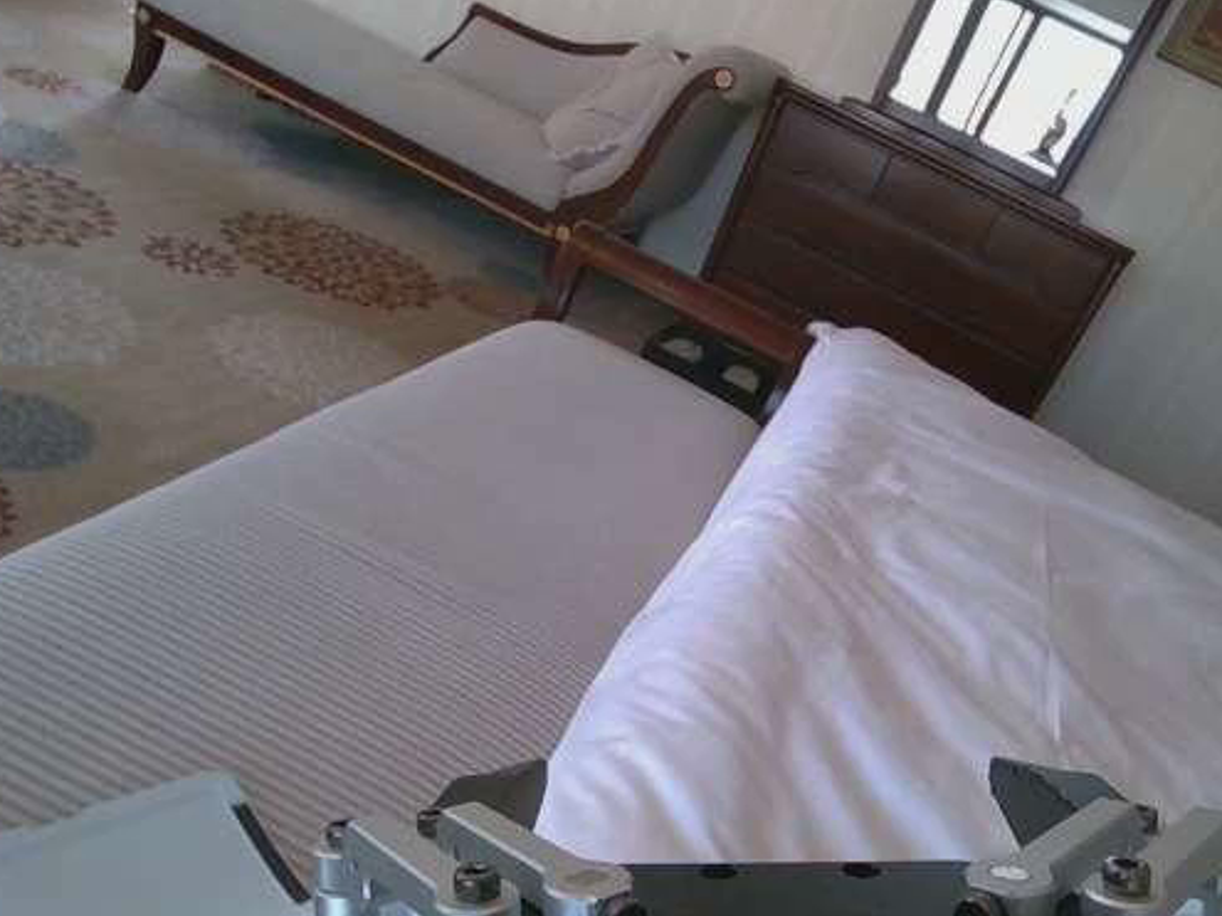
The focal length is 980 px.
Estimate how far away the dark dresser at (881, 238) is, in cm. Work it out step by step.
Real size ≈ 112.7 cm
Edges: (745, 173), (1079, 334)
Size in pixels = √((1079 - 745)² + (334 - 173)²) = 371 px
Depth = focal length · real size / size in pixels = 980 · 112.7 / 371 = 297.7 cm
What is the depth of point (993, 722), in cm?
75.6
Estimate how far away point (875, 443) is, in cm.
122.2
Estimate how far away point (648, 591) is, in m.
1.056
